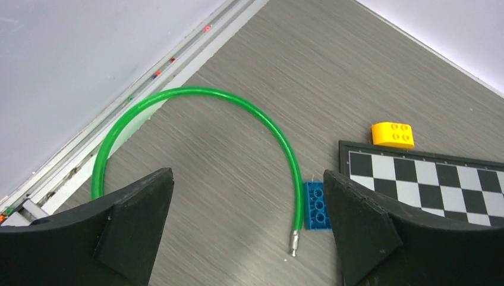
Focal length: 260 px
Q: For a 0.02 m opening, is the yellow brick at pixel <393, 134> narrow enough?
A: No.
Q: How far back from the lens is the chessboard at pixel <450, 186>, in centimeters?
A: Roughly 38.3 cm.
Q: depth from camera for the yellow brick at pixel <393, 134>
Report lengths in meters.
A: 0.380 m, roughly.
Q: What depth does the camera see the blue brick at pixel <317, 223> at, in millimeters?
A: It's roughly 336 mm from the lens.
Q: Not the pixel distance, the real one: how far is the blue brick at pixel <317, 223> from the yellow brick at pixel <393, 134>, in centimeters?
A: Around 17.6 cm.
